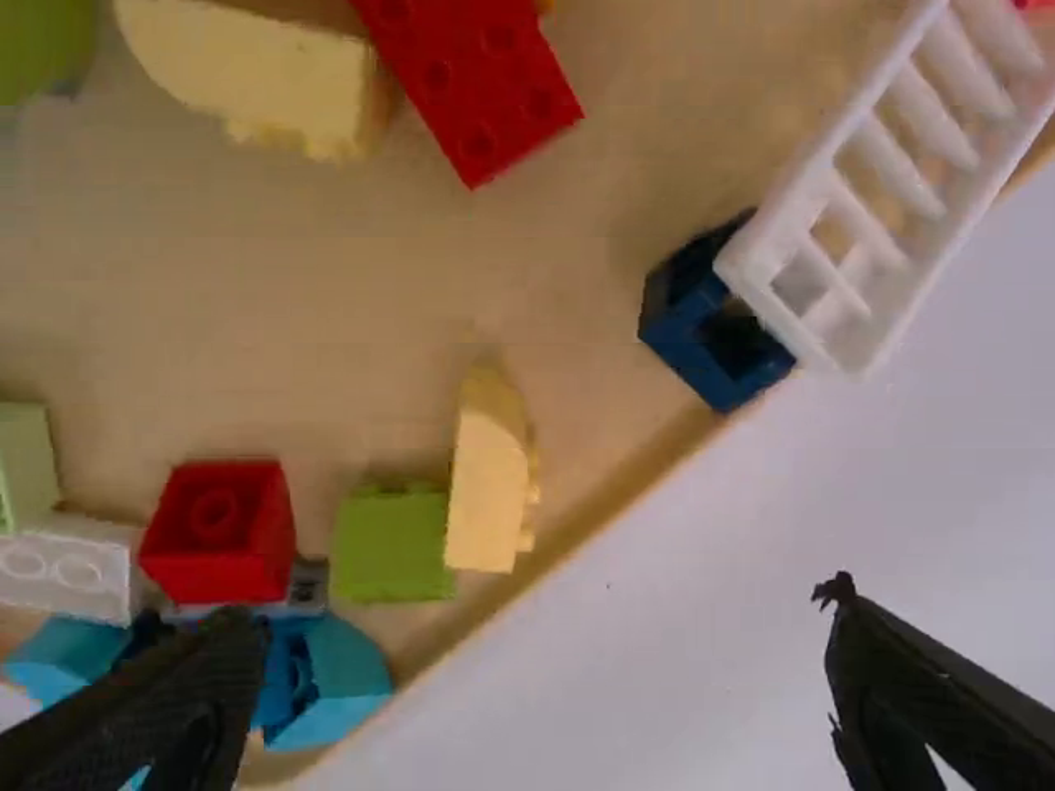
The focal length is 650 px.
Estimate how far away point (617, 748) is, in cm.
25.9
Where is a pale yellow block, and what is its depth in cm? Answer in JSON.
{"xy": [492, 482], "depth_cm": 16.7}
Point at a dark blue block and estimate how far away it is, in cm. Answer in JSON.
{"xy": [704, 333], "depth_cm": 15.7}
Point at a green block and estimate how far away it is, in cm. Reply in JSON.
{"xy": [386, 559], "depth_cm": 18.2}
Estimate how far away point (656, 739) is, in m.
0.257
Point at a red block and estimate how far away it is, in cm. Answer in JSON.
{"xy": [221, 536], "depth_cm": 17.9}
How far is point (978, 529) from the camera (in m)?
0.223
